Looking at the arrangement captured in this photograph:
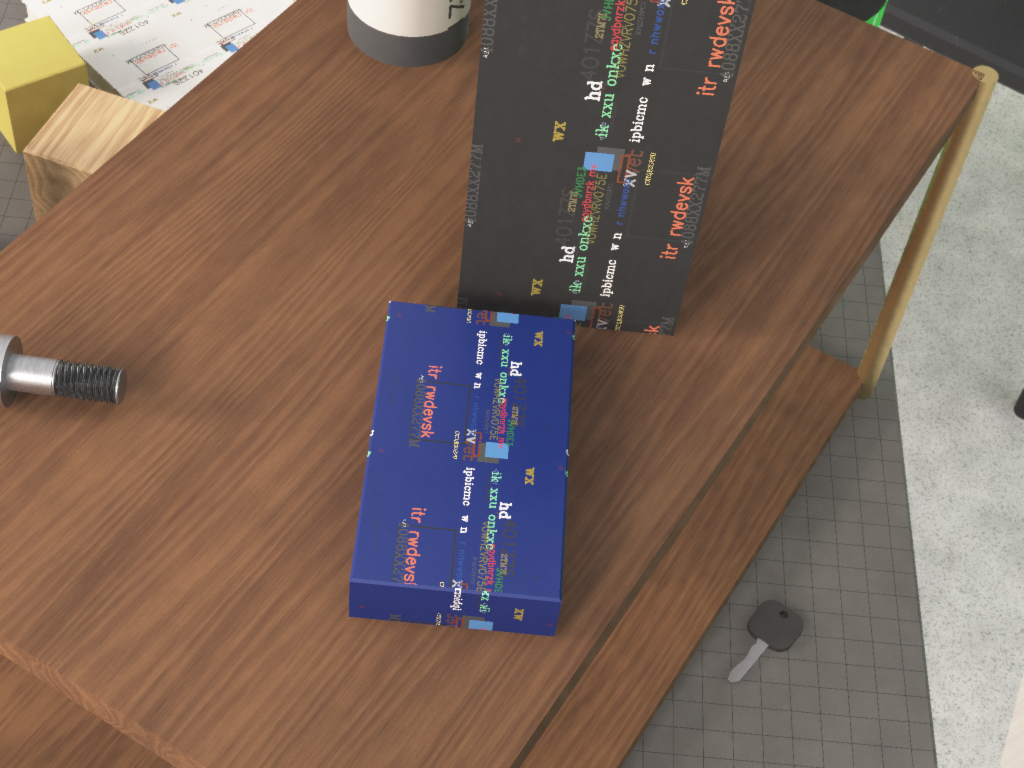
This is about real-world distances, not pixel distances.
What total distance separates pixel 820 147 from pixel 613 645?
0.748 feet

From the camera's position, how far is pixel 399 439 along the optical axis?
20.52 inches

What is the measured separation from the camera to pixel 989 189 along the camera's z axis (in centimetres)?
231.1

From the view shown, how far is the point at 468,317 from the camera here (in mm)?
555

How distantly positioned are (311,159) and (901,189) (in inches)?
8.68

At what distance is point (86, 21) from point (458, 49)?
0.36 metres

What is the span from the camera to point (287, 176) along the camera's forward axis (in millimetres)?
618

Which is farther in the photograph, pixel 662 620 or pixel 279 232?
pixel 662 620

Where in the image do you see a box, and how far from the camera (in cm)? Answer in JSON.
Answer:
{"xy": [466, 472], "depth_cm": 51.6}

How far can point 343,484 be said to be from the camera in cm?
53.4

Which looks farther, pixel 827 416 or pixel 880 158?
pixel 827 416

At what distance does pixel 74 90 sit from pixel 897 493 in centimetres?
45.0

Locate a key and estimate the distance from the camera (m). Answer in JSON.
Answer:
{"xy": [768, 634], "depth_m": 0.749}

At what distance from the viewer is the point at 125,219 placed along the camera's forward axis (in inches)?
23.52

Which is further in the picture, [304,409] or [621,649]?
[621,649]

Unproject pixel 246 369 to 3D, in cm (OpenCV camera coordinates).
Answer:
(-8.7, -0.5, 56.0)

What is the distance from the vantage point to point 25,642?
19.30 inches

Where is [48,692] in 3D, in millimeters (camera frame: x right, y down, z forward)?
(-188, 125, 691)

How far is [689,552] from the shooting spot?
2.497ft
